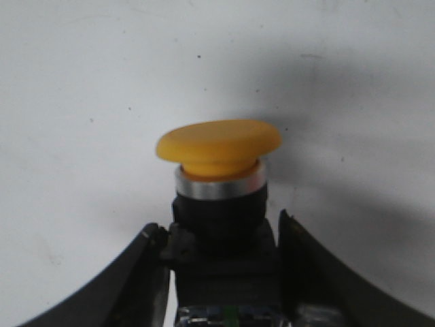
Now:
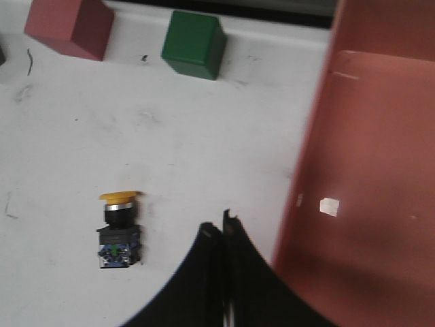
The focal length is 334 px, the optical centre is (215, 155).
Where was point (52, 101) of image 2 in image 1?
out of view
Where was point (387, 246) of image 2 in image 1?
out of view
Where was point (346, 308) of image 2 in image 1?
out of view
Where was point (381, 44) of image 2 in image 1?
out of view
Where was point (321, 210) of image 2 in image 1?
out of view
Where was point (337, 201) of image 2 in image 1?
out of view
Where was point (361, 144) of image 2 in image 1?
out of view
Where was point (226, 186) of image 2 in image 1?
out of view
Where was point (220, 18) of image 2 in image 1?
out of view
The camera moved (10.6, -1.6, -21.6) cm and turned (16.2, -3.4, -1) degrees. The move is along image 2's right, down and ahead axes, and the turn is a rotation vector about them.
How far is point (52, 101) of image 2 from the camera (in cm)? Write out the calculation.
Match in image 1: out of view, so can't triangulate
Estimated depth ≈ 41.4 cm
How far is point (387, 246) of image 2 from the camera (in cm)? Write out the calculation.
Match in image 1: out of view, so can't triangulate
Estimated depth ≈ 31.5 cm
